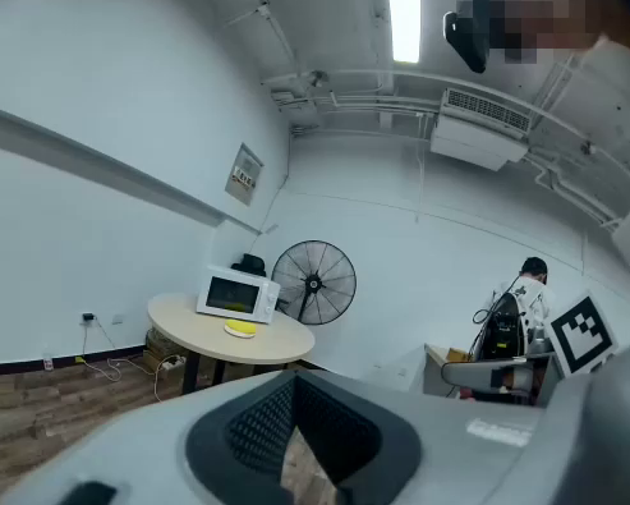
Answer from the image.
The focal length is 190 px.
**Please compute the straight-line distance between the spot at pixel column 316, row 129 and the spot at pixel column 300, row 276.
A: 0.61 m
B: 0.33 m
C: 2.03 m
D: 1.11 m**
C

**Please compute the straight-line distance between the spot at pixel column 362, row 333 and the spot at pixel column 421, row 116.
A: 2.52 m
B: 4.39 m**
A

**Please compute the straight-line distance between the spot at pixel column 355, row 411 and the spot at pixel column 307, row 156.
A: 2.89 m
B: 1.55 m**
A

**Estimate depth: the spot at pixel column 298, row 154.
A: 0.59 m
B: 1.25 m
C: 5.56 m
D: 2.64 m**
D

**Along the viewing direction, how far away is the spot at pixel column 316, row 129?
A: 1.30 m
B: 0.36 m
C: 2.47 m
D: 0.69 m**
C

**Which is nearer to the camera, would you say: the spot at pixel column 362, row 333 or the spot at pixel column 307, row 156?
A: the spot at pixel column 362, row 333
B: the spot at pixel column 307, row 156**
A

